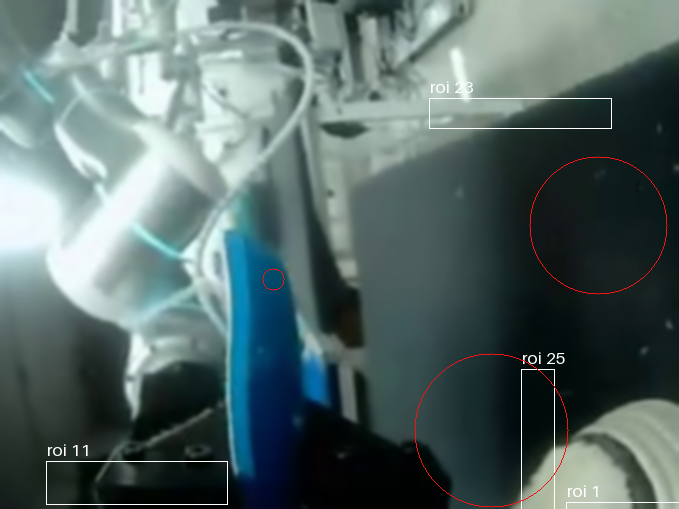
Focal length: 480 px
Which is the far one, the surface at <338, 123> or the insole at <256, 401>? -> The surface at <338, 123>
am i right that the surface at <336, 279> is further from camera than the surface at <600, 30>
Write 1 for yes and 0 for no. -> 1
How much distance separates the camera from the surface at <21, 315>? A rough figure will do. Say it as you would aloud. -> Three hundred sixty-four centimetres
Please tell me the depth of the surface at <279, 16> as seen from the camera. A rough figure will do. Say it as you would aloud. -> Three hundred fifty centimetres
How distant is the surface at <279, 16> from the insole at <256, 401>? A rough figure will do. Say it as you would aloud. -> Three hundred ninety-five centimetres
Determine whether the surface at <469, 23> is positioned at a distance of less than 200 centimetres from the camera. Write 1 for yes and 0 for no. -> 1
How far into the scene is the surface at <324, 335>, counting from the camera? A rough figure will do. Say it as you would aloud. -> One hundred thirty-six centimetres
